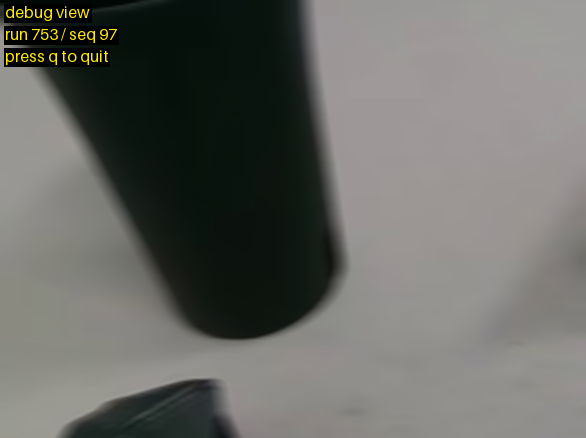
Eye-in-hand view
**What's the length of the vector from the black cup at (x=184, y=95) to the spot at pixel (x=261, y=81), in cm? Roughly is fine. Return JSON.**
{"result_cm": 2}

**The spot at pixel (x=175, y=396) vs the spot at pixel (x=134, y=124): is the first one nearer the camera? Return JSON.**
{"result": true}

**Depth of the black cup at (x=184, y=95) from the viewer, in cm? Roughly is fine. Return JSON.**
{"result_cm": 18}

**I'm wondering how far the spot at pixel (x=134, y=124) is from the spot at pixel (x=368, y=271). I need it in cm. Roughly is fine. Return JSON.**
{"result_cm": 9}

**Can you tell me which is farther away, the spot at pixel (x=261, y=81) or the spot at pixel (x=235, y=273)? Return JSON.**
{"result": "spot at pixel (x=235, y=273)"}

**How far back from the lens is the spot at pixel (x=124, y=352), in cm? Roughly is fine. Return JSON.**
{"result_cm": 24}

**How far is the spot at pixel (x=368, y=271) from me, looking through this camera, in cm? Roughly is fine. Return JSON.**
{"result_cm": 24}

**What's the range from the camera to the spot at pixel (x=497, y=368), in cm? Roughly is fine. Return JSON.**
{"result_cm": 20}

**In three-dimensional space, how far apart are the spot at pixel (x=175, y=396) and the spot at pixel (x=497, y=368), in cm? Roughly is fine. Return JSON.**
{"result_cm": 13}

